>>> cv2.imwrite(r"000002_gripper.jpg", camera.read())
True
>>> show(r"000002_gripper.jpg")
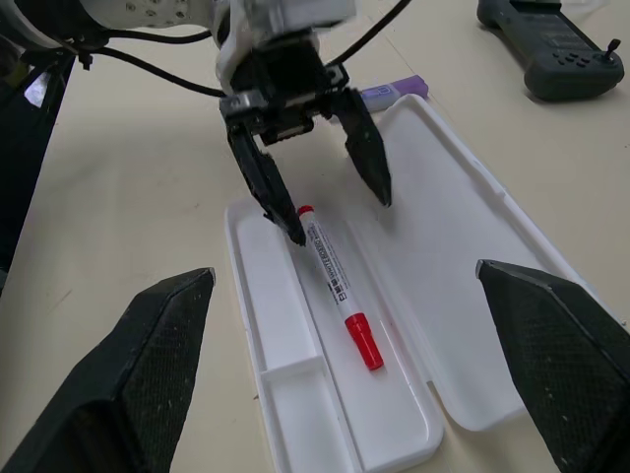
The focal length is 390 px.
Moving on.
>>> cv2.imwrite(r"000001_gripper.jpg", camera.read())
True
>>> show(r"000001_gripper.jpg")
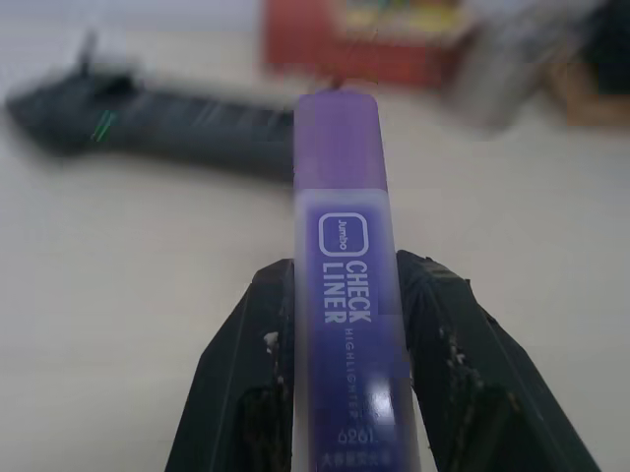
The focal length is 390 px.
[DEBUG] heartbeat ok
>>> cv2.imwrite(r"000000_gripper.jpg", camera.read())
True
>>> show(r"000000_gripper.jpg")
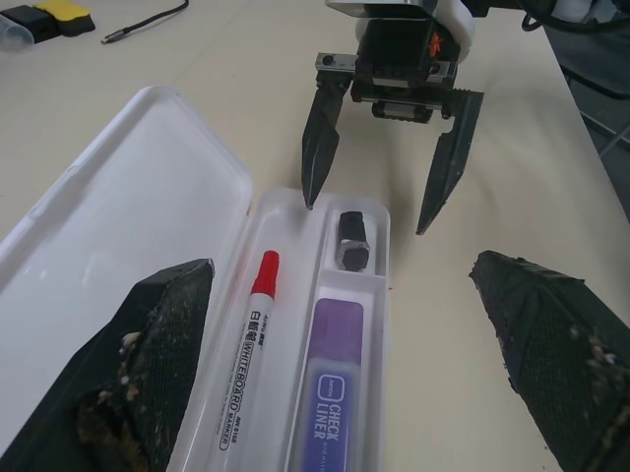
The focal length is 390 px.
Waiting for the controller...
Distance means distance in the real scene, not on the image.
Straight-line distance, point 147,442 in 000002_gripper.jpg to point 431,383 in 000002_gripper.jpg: 19.4 cm.
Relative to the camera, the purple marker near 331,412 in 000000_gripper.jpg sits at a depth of 17.0 cm.
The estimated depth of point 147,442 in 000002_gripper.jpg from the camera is 6.2 cm.
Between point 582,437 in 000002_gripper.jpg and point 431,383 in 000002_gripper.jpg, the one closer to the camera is point 582,437 in 000002_gripper.jpg.
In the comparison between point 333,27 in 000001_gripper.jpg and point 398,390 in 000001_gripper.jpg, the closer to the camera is point 398,390 in 000001_gripper.jpg.
